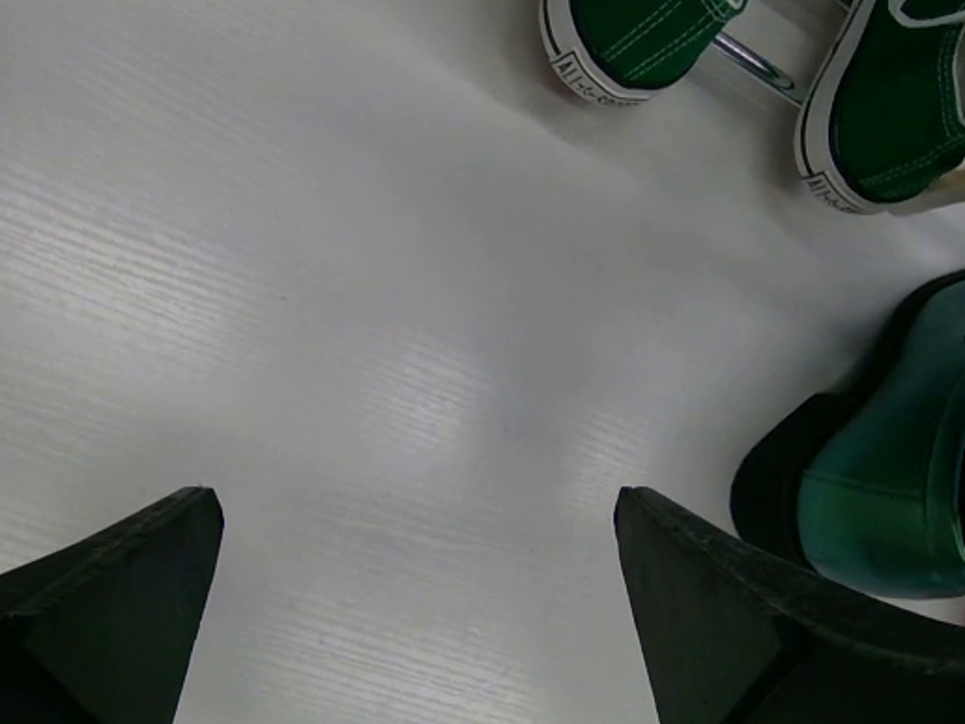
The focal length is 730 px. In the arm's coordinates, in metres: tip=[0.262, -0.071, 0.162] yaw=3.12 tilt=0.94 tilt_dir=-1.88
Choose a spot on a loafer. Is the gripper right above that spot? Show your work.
Loafer: pixel (889, 496)
Going straight down, the gripper lands at: (292, 460)
Error right in the picture ≈ 0.240 m
Error up in the picture ≈ -0.018 m
Picture right, in the arm's axes = (cos(yaw), sin(yaw)) = (cos(3.12), sin(3.12)) = (-1.000, 0.022)
Picture up, in the arm's axes = (-sin(yaw), cos(yaw)) = (-0.022, -1.000)
Move = error right × picture right + error up × picture up = 0.240 × (-1.000, 0.022) + (-0.018) × (-0.022, -1.000) = (-0.240, 0.023) m
Target = tip + move = (0.262, -0.071) + (-0.240, 0.023) = (0.022, -0.048) m
Length of the move = √((-0.240)² + 0.023²) = 0.241 m
Lined up (within 0.02 m)? 0.241 ≥ 0.02, so no
